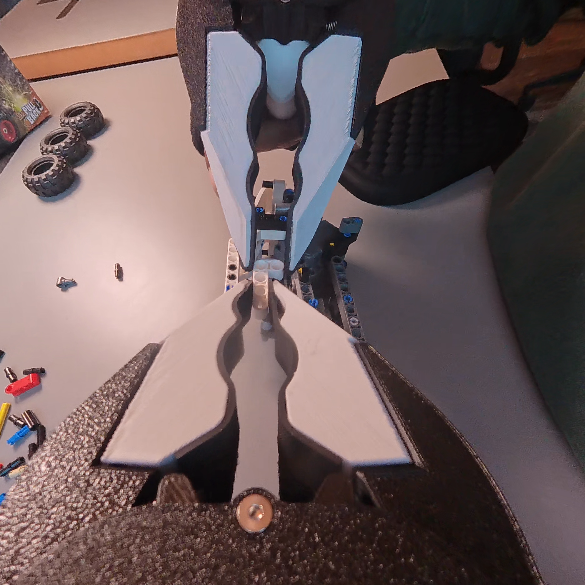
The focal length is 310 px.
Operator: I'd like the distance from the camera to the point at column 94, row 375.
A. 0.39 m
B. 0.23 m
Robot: B.
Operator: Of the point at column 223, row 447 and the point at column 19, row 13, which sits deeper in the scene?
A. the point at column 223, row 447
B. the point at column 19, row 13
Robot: B.
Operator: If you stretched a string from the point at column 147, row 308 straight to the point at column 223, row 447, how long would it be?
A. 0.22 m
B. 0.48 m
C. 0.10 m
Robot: A.
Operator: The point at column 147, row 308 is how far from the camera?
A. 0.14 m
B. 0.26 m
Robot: B.
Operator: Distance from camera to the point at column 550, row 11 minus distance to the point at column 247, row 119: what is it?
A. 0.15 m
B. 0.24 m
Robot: A.
